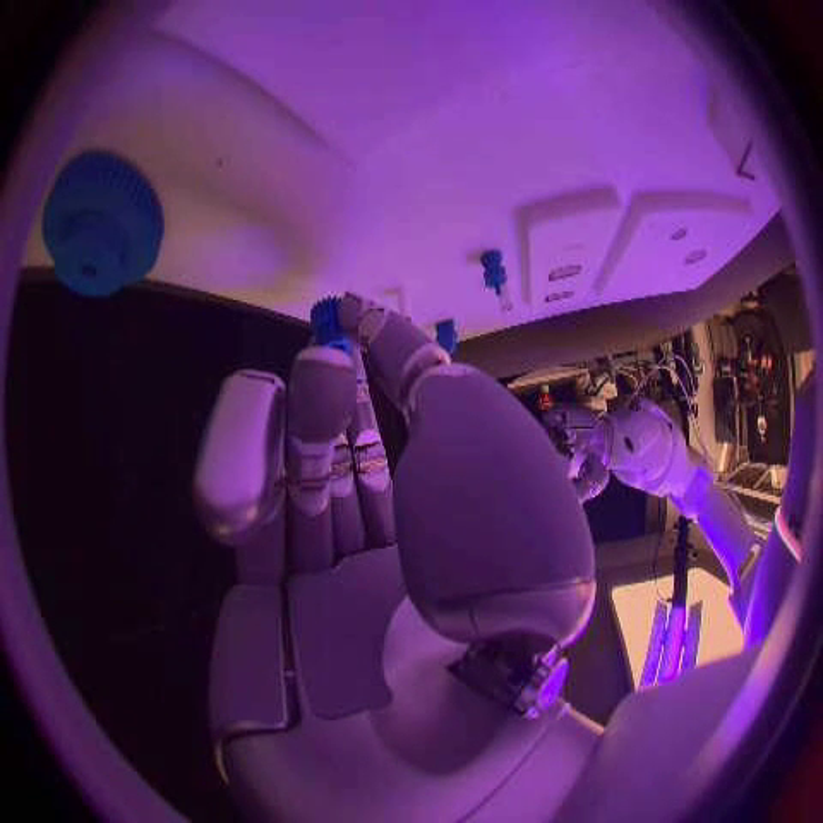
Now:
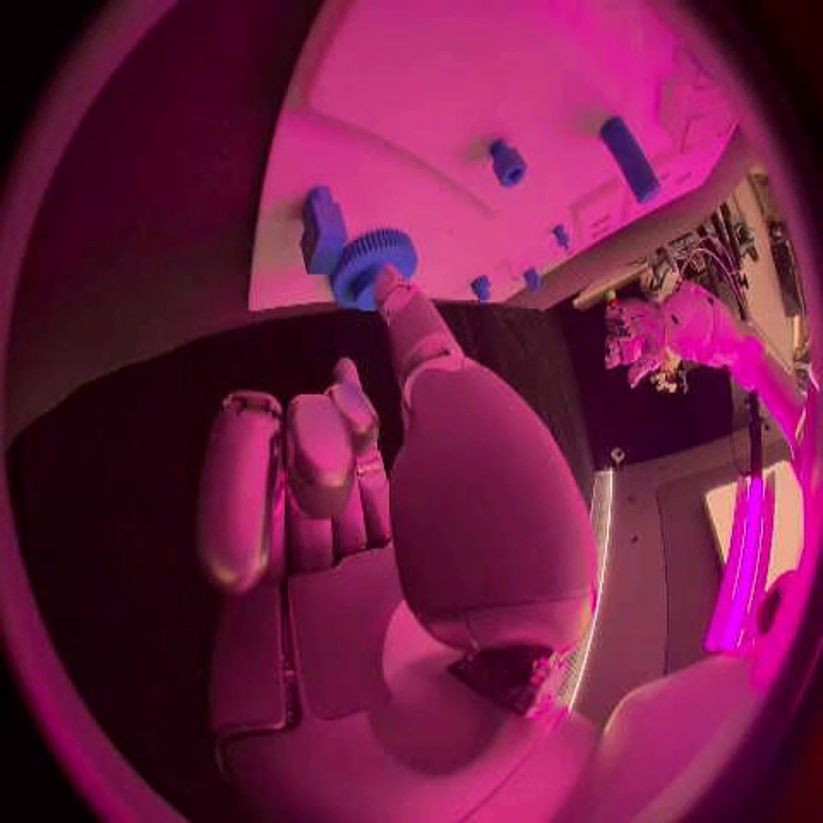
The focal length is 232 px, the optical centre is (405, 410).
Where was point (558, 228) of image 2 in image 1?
[490, 253]
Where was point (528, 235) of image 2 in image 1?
[433, 245]
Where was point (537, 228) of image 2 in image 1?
[450, 235]
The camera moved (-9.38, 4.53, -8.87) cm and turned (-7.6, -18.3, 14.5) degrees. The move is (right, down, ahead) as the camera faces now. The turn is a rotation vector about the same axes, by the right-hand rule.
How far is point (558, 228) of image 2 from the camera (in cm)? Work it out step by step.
Match in image 1: (490, 253)
Lens distortion: too large to triangulate
Estimated depth ≈ 17.8 cm
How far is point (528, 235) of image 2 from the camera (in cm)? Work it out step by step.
Match in image 1: (433, 245)
Lens distortion: too large to triangulate
Estimated depth ≈ 18.6 cm
